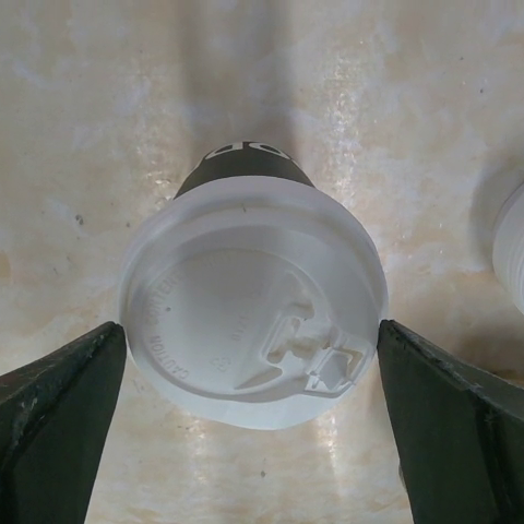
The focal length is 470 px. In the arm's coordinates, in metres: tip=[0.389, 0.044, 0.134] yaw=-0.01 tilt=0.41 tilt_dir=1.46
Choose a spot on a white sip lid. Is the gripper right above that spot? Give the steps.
White sip lid: at (254, 294)
Going straight down, the gripper lands at: (251, 330)
Error right in the image ~ 0.001 m
Error up in the image ~ 0.017 m
Image right, in the arm's axes = (cos(yaw), sin(yaw)) = (cos(-0.01), sin(-0.01)) = (1.000, -0.010)
Image up, in the arm's axes = (-sin(yaw), cos(yaw)) = (0.010, 1.000)
Move = error right * image right + error up * image up = 0.001 * (1.000, -0.010) + 0.017 * (0.010, 1.000) = (0.001, 0.017) m
Target = tip + move = (0.389, 0.044) + (0.001, 0.017) = (0.390, 0.061) m
Distance to move = sqrt(0.001**2 + 0.017**2) = 0.017 m
Lined up (within 0.02 m)? 0.017 < 0.02, so yes
